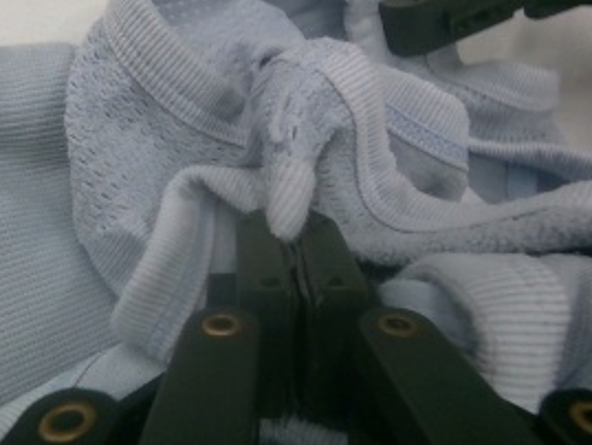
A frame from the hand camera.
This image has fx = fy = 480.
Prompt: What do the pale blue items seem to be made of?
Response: They seem to be made of soft, textured knit fabric.

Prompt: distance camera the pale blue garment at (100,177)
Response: 105 mm

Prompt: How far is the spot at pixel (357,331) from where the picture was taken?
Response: 73 mm

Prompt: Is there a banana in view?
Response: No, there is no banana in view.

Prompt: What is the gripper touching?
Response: The gripper is pinching a fold of pale blue fabric between its dark fingers.

